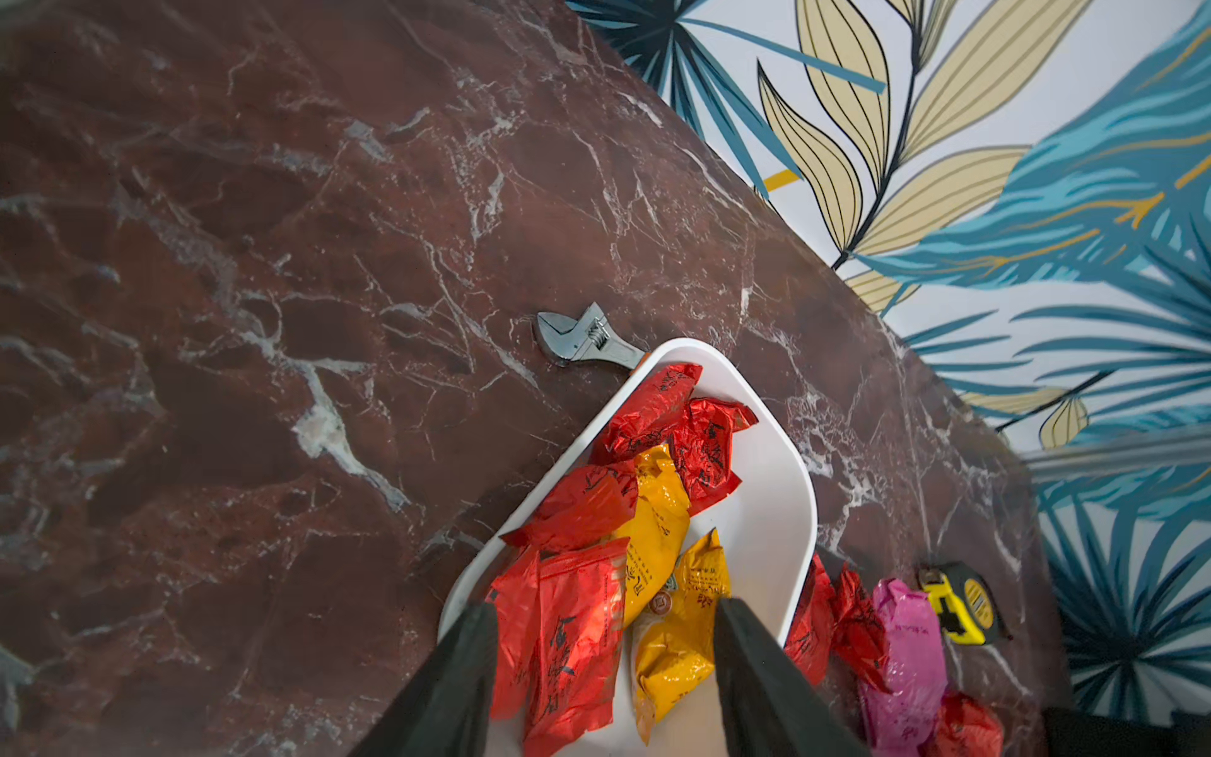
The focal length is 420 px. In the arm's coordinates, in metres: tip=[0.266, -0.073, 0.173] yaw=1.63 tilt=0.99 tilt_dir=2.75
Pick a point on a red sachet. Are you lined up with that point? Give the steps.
Red sachet: pixel (565, 642)
Spot straight below the gripper: (434, 586)
Gap right in the picture: about 0.057 m
Gap up in the picture: about -0.023 m
Picture right, in the arm's axes = (cos(yaw), sin(yaw)) = (cos(1.63), sin(1.63)) = (-0.059, 0.998)
Picture up, in the arm's axes = (-sin(yaw), cos(yaw)) = (-0.998, -0.059)
Move = gap right * picture right + gap up * picture up = 0.057 * (-0.059, 0.998) + (-0.023) * (-0.998, -0.059) = (0.020, 0.058) m
New position = tip + move = (0.266, -0.073) + (0.020, 0.058) = (0.286, -0.015) m
Length of the move = sqrt(0.020^2 + 0.058^2) = 0.061 m
Lined up (within 0.02 m)? 0.061 >= 0.02, so no
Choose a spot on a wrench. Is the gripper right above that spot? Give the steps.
Wrench: pixel (584, 336)
Spot straight below the gripper: (434, 586)
Gap right in the picture: about 0.078 m
Gap up in the picture: about 0.150 m
Picture right, in the arm's axes = (cos(yaw), sin(yaw)) = (cos(1.63), sin(1.63)) = (-0.059, 0.998)
Picture up, in the arm's axes = (-sin(yaw), cos(yaw)) = (-0.998, -0.059)
Move = gap right * picture right + gap up * picture up = 0.078 * (-0.059, 0.998) + 0.150 * (-0.998, -0.059) = (-0.154, 0.069) m
New position = tip + move = (0.266, -0.073) + (-0.154, 0.069) = (0.112, -0.004) m
Length of the move = sqrt((-0.154)^2 + 0.069^2) = 0.169 m
Lined up (within 0.02 m)? 0.169 >= 0.02, so no
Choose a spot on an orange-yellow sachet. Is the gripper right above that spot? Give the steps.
Orange-yellow sachet: pixel (681, 629)
Spot straight below the gripper: (434, 586)
Gap right in the picture: about 0.125 m
Gap up in the picture: about -0.022 m
Picture right, in the arm's axes = (cos(yaw), sin(yaw)) = (cos(1.63), sin(1.63)) = (-0.059, 0.998)
Picture up, in the arm's axes = (-sin(yaw), cos(yaw)) = (-0.998, -0.059)
Move = gap right * picture right + gap up * picture up = 0.125 * (-0.059, 0.998) + (-0.022) * (-0.998, -0.059) = (0.015, 0.126) m
New position = tip + move = (0.266, -0.073) + (0.015, 0.126) = (0.281, 0.053) m
Length of the move = sqrt(0.015^2 + 0.126^2) = 0.127 m
Lined up (within 0.02 m)? 0.127 >= 0.02, so no
